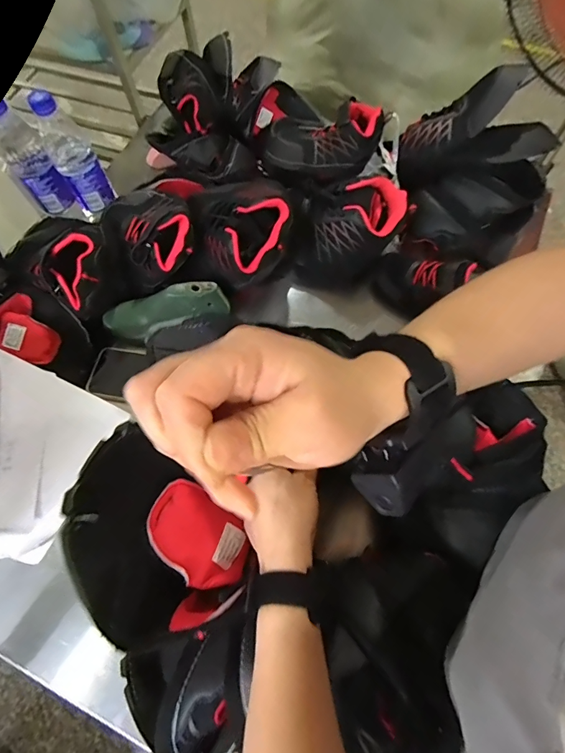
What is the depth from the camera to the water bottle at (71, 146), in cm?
60.9
